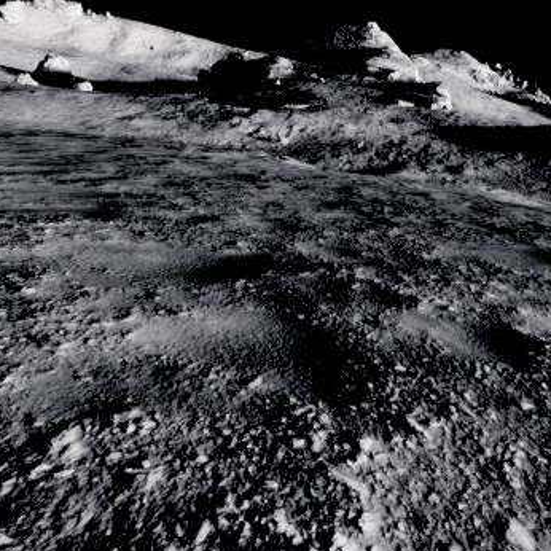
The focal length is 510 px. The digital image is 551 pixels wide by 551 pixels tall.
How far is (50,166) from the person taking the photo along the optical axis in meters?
10.1

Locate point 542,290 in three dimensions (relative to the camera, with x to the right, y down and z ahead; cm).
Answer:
(220, 12, 409)

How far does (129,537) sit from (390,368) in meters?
1.40

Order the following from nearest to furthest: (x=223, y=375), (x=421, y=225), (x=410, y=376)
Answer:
(x=223, y=375)
(x=410, y=376)
(x=421, y=225)

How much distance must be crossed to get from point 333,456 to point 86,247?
288cm

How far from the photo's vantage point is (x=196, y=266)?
369 cm

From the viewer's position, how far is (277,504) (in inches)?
49.0

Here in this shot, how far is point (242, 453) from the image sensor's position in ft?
4.71

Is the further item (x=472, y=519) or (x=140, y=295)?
(x=140, y=295)

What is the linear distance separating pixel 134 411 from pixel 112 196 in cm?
608

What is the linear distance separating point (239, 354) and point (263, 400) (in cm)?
41

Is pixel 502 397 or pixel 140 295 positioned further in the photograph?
pixel 140 295

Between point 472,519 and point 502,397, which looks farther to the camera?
point 502,397

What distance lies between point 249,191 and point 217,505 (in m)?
8.84

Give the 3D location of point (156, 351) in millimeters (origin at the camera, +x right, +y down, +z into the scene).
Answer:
(-465, 295, 2062)

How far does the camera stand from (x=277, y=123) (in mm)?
34681

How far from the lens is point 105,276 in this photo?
308 centimetres

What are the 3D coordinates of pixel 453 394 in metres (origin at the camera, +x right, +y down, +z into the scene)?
(0.72, 0.47, 2.04)

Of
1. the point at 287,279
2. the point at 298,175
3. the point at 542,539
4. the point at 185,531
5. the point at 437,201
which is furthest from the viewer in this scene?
the point at 298,175

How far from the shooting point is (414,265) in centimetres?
458

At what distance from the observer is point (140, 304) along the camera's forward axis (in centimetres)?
262

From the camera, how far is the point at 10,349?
1.90 meters

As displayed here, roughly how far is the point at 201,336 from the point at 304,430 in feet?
2.74
